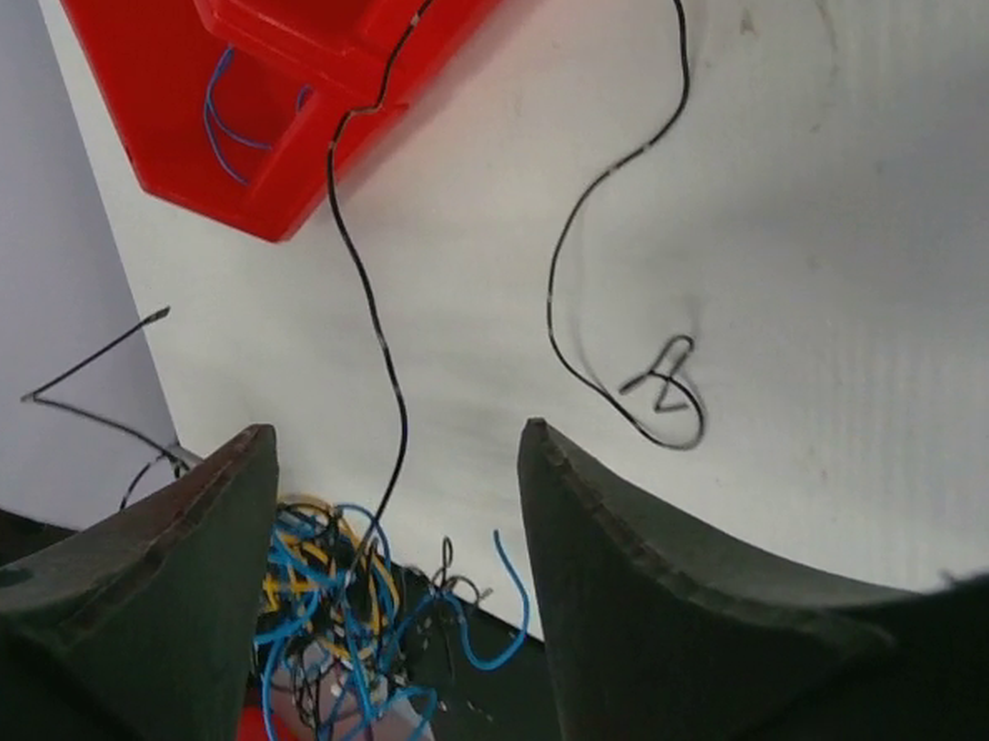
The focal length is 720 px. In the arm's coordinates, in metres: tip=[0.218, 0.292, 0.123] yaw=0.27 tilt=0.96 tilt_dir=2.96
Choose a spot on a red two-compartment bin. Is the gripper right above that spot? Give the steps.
Red two-compartment bin: at (298, 5)
Going straight down, the gripper lands at: (688, 290)
Gap right in the image ~ -0.105 m
Gap up in the image ~ 0.073 m
Image right, in the arm's axes = (cos(yaw), sin(yaw)) = (cos(0.27), sin(0.27)) = (0.964, 0.267)
Image up, in the arm's axes = (-sin(yaw), cos(yaw)) = (-0.267, 0.964)
Move = gap right * image right + gap up * image up = -0.105 * (0.964, 0.267) + 0.073 * (-0.267, 0.964) = (-0.121, 0.042) m
Goal = tip + move = (0.218, 0.292) + (-0.121, 0.042) = (0.097, 0.334) m
Length of the move = sqrt((-0.121)**2 + 0.042**2) = 0.128 m
Lined up (within 0.02 m)? 0.128 >= 0.02, so no
